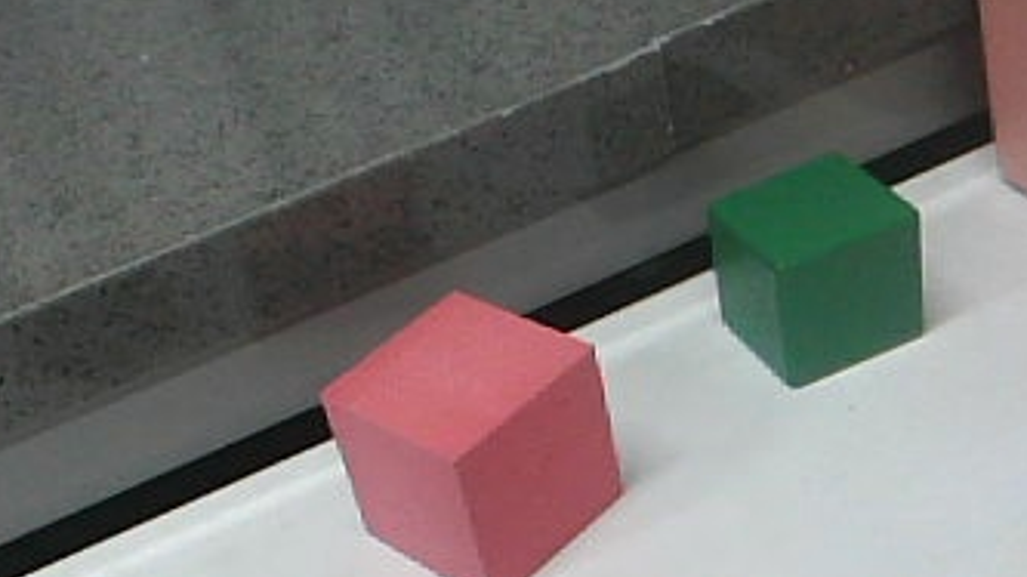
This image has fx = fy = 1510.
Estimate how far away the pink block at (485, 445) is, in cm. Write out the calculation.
True span ≈ 8.4 cm
Opposite edges: (398, 332), (562, 544)
Span in the image = √((562 - 398)² + (544 - 332)²) = 268 px
Distance from the camera = focal length × true span / span in the image = 1510 × 8.4 / 268 = 47.3 cm
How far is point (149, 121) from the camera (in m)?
0.55
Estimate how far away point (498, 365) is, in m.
0.45
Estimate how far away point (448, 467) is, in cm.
42.8
